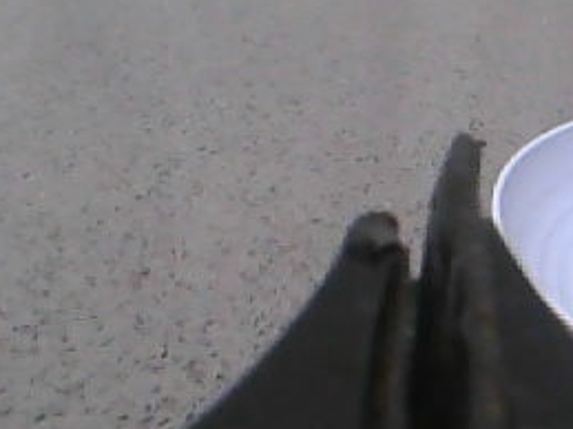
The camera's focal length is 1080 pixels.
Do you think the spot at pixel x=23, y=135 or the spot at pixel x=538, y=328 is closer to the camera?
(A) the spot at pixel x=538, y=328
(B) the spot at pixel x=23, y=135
A
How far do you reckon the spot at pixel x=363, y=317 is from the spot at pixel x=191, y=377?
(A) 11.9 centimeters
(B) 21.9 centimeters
B
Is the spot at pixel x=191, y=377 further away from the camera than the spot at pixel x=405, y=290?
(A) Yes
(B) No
A
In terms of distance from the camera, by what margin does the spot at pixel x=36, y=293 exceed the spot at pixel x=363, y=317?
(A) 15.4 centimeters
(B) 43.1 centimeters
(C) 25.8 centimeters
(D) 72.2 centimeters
C
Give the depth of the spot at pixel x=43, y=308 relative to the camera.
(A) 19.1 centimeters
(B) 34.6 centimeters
B
